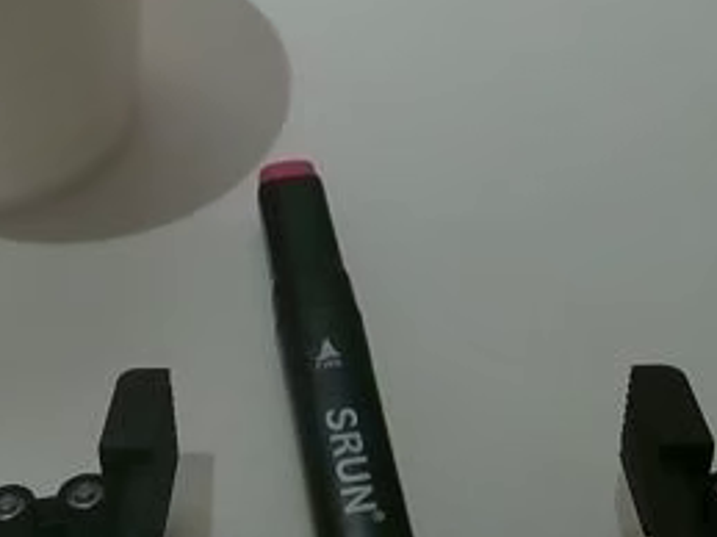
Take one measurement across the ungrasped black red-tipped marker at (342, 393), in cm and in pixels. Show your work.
Actual size: about 1.5 cm
Endpoints: (293, 404), (377, 387)
Apparent size = sqrt((377 - 293)^2 + (404 - 387)^2) = 86 px
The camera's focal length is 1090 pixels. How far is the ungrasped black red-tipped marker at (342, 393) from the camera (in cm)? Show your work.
Depth = focal length * actual size / apparent size = 1090 * 1.5 / 86 = 19.0 cm
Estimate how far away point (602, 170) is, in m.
0.249
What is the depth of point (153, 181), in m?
0.240
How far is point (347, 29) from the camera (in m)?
0.276
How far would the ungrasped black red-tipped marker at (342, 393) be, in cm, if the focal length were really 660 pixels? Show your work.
Depth = focal length * actual size / apparent size = 660 * 1.5 / 86 = 11.5 cm
